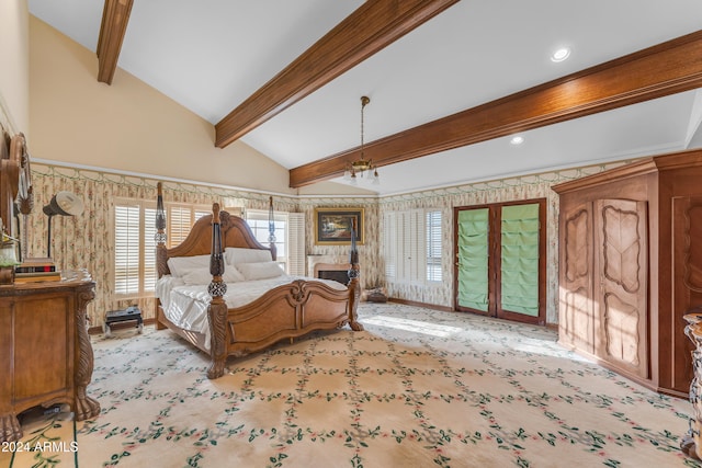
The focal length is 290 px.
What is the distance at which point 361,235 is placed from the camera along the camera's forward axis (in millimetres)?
6727

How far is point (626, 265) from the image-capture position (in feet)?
9.62

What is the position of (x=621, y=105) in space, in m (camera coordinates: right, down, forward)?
(2.55, -1.21, 2.75)

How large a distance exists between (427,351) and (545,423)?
1525mm

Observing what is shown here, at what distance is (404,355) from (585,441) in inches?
69.0

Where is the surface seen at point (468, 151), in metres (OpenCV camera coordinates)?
(1.84, -1.28, 4.55)

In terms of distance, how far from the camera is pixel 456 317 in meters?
5.32

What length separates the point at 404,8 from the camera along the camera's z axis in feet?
7.24

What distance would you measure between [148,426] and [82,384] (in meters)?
0.63

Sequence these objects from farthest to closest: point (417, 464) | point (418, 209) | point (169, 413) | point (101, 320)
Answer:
point (418, 209) > point (101, 320) > point (169, 413) > point (417, 464)

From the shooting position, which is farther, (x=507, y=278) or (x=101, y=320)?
(x=507, y=278)

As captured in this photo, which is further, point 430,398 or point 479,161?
point 479,161

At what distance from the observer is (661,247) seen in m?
2.62

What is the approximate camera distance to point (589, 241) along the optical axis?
3.38 meters

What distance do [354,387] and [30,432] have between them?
2365 millimetres

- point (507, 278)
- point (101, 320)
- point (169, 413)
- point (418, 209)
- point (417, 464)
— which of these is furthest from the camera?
point (418, 209)

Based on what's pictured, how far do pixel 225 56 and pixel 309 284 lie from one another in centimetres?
299

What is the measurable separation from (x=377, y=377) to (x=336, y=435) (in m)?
0.93

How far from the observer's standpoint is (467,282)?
5586 mm

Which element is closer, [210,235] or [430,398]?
[430,398]

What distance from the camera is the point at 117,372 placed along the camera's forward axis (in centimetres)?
298

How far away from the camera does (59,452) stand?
6.05 ft

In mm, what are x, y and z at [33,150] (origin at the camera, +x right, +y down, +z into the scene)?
(-4072, -1069, 3742)
